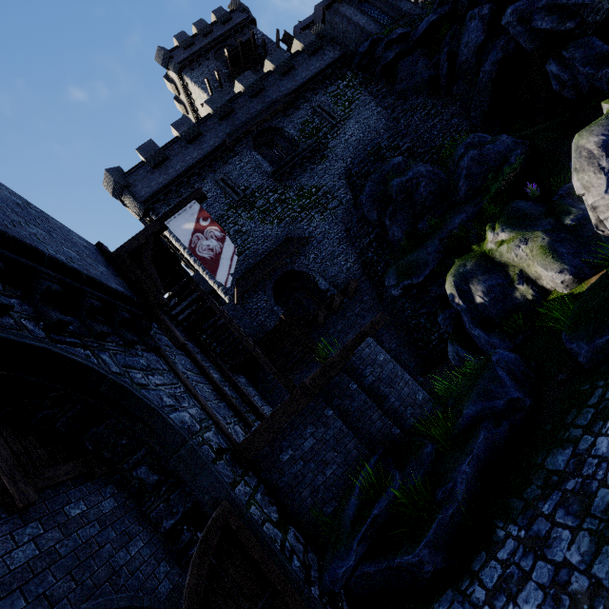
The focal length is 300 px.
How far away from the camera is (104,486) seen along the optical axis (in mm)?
4594

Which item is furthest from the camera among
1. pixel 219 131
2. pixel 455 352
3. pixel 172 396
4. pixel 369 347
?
pixel 219 131

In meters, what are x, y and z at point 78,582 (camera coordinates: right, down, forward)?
(-2.46, 3.03, 3.32)

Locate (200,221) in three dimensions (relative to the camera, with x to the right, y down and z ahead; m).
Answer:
(-2.99, -2.39, 8.74)

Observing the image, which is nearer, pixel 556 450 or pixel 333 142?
pixel 556 450

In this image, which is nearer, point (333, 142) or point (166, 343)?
point (166, 343)

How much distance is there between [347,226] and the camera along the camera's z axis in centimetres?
2005

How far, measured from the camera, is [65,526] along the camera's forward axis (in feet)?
12.0

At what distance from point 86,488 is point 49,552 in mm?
1050

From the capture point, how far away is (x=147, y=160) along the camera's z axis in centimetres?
2088

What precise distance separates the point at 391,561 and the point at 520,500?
2.44 meters

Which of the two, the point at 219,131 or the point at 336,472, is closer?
the point at 336,472

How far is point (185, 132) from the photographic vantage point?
2144 cm

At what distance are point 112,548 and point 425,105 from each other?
1096 inches

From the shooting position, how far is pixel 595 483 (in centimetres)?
398

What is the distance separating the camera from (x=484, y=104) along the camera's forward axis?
20.5 m

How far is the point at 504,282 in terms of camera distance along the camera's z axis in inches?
423

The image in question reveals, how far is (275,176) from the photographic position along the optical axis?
2084 cm

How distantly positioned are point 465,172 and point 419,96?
37.1 ft

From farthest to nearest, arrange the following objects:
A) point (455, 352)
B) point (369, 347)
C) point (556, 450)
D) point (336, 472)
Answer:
point (455, 352)
point (369, 347)
point (336, 472)
point (556, 450)

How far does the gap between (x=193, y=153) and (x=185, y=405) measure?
66.6 ft

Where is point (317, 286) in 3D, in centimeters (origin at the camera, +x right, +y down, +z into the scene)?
(84, -115, 1986)

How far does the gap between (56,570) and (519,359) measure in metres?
9.35
